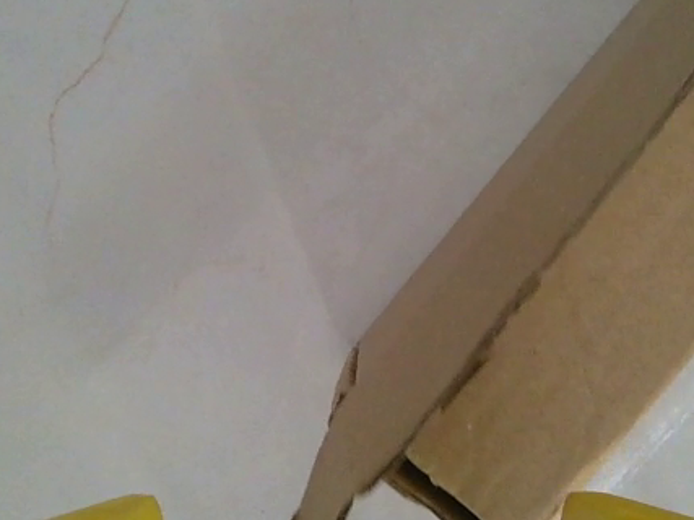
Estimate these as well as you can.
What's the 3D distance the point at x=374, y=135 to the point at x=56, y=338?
They're about 18.0cm apart.
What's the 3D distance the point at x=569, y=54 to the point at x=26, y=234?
They're about 27.3cm apart.
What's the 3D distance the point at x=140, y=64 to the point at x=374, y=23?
They're about 11.5cm apart.
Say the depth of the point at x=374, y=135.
Around 30.4cm.
